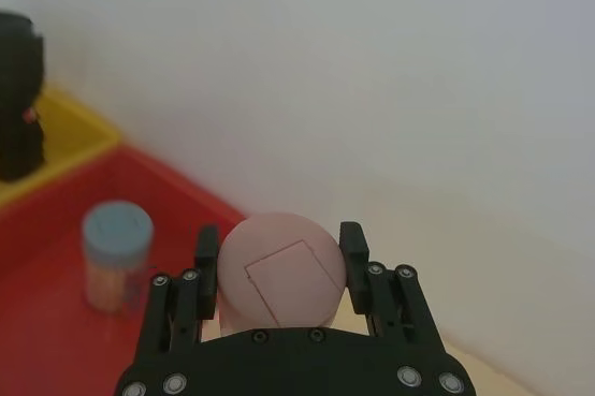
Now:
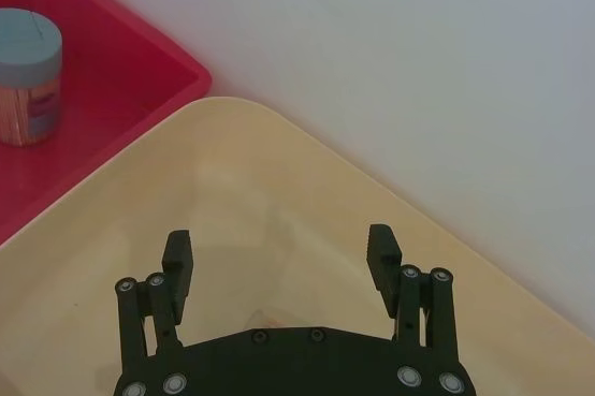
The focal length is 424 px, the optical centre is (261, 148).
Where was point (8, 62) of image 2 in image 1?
[115, 252]
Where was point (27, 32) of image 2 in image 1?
[127, 224]
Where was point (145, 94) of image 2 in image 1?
hidden
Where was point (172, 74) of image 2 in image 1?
hidden
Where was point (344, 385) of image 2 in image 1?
on the gripper
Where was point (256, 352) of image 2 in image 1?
on the gripper
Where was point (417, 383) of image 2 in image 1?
on the gripper
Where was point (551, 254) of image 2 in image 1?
out of view
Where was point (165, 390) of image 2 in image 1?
on the gripper
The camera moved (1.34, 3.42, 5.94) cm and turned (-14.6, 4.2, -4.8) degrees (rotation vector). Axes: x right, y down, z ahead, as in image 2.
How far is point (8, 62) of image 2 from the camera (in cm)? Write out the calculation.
In image 1: (115, 252)
Lens distortion: small
With the camera's turn undone = (115, 252) rotated by (14.6, -4.2, 4.8) degrees = (80, 130)
Disparity in x = 80 - 8 = 72 px
Pixels from centre = 80 - 261 = -181 px
Depth = (focal length * move right - pixels from centre * move ahead) / disparity = (424 * 1.34 - (-181) * 5.94) / 72 = (568.16 - (-1075.14)) / 72 = 1643.3 / 72 = 22.8 cm
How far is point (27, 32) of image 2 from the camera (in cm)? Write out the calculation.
In image 1: (127, 224)
Lens distortion: small
With the camera's turn undone = (127, 224) rotated by (14.6, -4.2, 4.8) degrees = (92, 103)
Disparity in y = 103 - 32 = 71 px
Pixels from centre = 103 - 148 = -45 px
Depth = (focal length * move down - pixels from centre * move ahead) / disparity = (424 * 3.42 - (-45) * 5.94) / 71 = (1450.08 - (-267.3)) / 71 = 1717.38 / 71 = 24.2 cm
